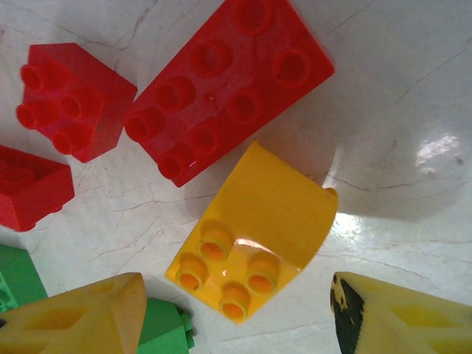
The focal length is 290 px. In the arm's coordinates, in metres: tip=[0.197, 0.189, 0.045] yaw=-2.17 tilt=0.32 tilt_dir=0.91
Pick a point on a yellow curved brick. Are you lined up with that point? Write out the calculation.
Yellow curved brick: pixel (254, 228)
Spot straight below the gripper: (237, 287)
Error right in the image ~ 0.004 m
Error up in the image ~ 0.022 m
Image right, in the arm's axes = (cos(yaw), sin(yaw)) = (cos(-2.17), sin(-2.17)) = (-0.564, -0.826)
Image up, in the arm's axes = (-sin(yaw), cos(yaw)) = (0.826, -0.564)
Move = error right * image right + error up * image up = 0.004 * (-0.564, -0.826) + 0.022 * (0.826, -0.564) = (0.016, -0.016) m
Goal = tip + move = (0.197, 0.189) + (0.016, -0.016) = (0.213, 0.173) m
Distance to move = sqrt(0.016**2 + (-0.016)**2) = 0.023 m
Lined up (within 0.02 m)? 0.023 >= 0.02, so no
